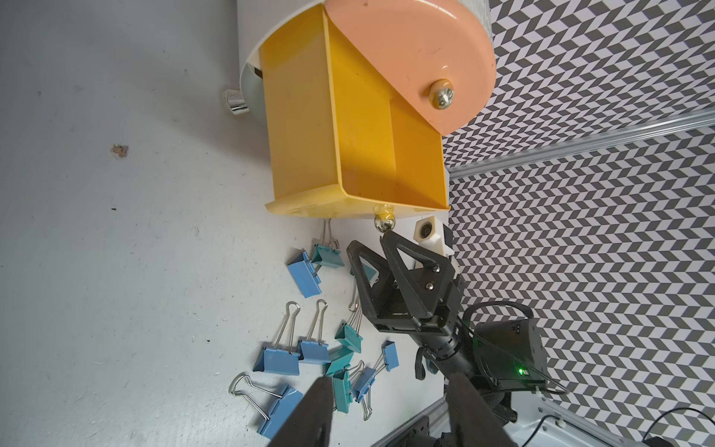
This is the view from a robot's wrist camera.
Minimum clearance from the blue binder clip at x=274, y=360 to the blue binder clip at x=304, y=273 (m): 0.024
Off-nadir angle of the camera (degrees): 53
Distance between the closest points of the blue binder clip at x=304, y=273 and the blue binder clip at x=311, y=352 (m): 0.030
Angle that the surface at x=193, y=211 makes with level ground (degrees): 0
